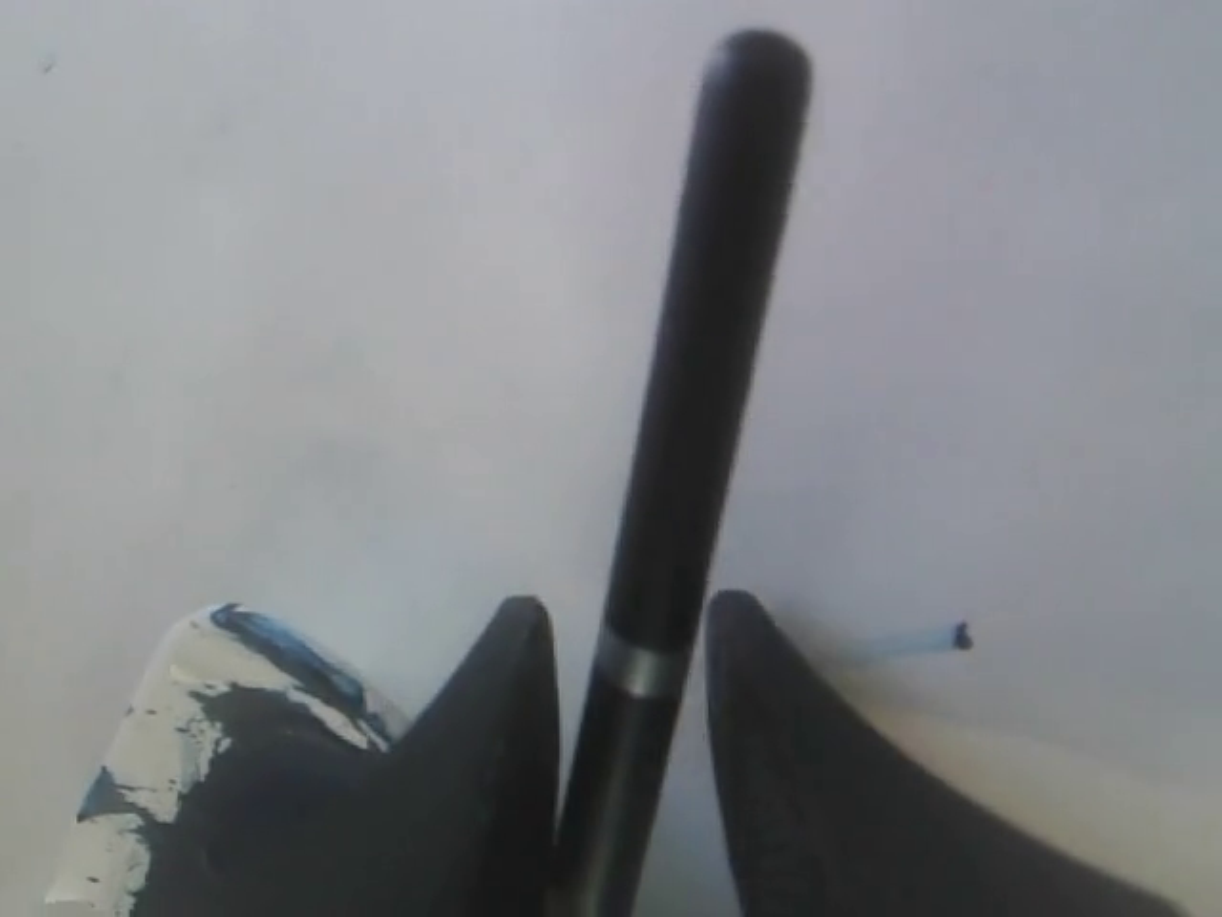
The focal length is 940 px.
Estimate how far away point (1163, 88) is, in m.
0.087
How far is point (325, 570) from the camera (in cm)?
18.0
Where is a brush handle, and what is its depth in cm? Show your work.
Position in the image: (757, 77)
Edge pixels: (633, 466), (727, 484)
Span in pixels = √((727 − 633)² + (484 − 466)²) = 96 px
Physical span ≈ 1.2 cm
Distance from the camera = focal length × physical span / span in pixels = 940 × 1.2 / 96 = 11.8 cm
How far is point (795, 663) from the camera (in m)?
0.100
